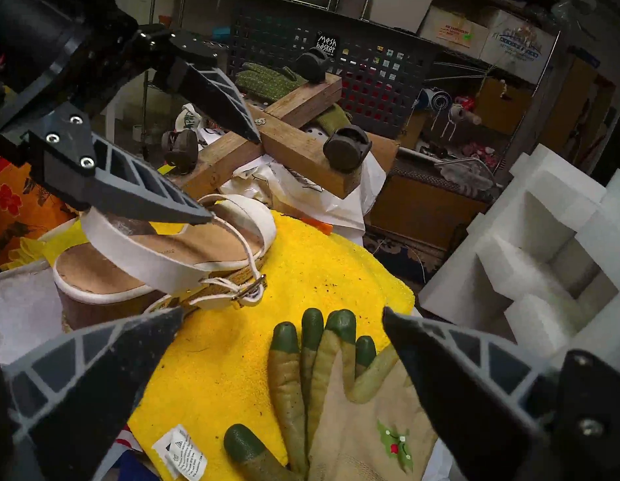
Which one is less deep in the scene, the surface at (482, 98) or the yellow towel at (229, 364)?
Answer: The yellow towel at (229, 364)
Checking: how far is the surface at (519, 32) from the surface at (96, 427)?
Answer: 240.8cm
